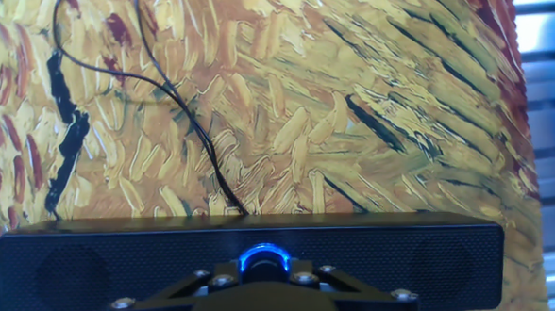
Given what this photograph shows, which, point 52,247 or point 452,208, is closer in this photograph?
point 52,247

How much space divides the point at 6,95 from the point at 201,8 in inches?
6.02

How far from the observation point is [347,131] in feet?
1.086

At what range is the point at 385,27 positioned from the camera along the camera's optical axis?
335 mm

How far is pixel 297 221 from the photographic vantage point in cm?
24.0

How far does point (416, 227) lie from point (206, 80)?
18.1 cm

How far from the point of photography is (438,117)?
33.9 centimetres

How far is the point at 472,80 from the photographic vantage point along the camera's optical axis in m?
0.343

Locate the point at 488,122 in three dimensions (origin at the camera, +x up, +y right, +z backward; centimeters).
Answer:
(2.7, 16.8, -34.4)

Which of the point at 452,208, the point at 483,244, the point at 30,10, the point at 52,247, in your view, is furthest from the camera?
the point at 452,208

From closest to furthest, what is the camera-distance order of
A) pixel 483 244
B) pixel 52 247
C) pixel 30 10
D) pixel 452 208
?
1. pixel 52 247
2. pixel 483 244
3. pixel 30 10
4. pixel 452 208

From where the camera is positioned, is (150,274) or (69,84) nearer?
(150,274)

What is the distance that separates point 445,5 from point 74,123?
29.8cm

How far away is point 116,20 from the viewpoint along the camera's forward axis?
31.2 cm

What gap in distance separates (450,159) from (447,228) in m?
0.099

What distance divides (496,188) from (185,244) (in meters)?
0.253

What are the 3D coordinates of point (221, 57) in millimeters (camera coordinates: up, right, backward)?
(74, -42, -320)

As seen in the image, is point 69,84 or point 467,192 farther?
point 467,192

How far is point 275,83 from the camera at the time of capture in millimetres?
325

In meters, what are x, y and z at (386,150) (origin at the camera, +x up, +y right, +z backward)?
(0.004, 0.085, -0.334)

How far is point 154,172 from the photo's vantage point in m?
0.314

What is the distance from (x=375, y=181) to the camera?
33.3 centimetres

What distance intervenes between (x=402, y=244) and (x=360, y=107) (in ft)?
0.417
